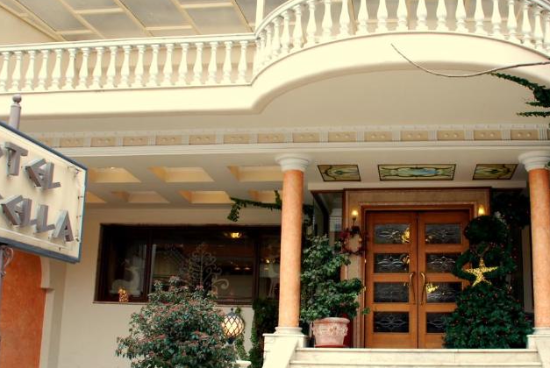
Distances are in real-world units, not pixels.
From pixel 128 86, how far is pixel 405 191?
16.2 feet

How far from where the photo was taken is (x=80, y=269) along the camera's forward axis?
46.0ft

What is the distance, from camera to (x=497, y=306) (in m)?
9.94

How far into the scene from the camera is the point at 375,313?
1148cm

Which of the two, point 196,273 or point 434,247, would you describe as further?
point 196,273

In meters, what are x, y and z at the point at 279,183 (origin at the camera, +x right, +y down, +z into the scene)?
(0.08, -0.01, 11.90)

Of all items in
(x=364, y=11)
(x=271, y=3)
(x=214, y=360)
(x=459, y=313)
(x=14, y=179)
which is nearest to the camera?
(x=14, y=179)

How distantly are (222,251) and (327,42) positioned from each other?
6.72 metres

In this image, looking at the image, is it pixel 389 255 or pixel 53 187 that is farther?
pixel 389 255

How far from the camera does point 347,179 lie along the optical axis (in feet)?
37.7

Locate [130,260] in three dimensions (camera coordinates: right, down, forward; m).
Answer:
(-2.90, 1.55, 14.13)

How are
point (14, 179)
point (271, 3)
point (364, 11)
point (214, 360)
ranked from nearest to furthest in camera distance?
point (14, 179) → point (214, 360) → point (364, 11) → point (271, 3)

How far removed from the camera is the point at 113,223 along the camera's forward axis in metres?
14.1

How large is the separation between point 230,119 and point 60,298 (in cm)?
634

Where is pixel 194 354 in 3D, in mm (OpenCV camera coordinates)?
(-736, 1568, 6340)

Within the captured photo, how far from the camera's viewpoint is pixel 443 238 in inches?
459

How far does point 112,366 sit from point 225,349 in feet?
24.7

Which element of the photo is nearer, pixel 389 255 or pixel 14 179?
pixel 14 179

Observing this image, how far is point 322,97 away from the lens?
345 inches

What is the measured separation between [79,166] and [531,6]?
6.45m

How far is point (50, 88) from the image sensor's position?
998 centimetres

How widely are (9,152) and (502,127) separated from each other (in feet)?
25.8

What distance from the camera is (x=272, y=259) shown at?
1343 centimetres
